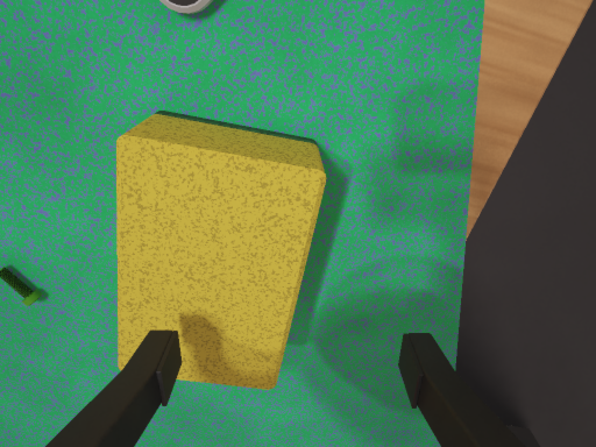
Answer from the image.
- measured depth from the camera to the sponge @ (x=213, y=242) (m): 0.126
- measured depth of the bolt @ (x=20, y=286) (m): 0.173
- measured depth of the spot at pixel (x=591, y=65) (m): 0.889
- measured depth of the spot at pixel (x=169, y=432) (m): 0.228
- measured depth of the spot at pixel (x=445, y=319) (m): 0.195
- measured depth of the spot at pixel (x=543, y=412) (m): 1.430
